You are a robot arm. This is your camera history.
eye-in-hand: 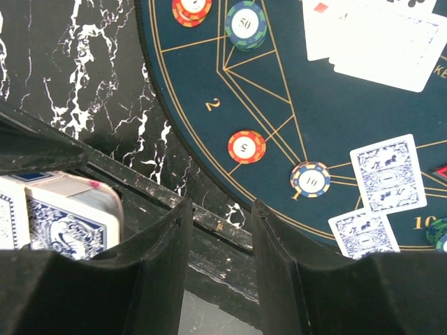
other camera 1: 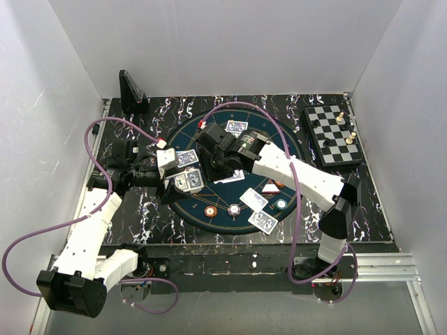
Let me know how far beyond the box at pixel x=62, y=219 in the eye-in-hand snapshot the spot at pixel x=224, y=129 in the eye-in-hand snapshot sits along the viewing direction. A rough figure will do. around 23 cm
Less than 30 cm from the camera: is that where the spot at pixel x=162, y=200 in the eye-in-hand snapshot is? no
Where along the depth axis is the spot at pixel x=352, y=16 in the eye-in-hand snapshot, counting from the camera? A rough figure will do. around 26 cm
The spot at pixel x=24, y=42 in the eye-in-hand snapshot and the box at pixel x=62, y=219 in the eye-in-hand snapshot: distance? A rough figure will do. around 38 cm
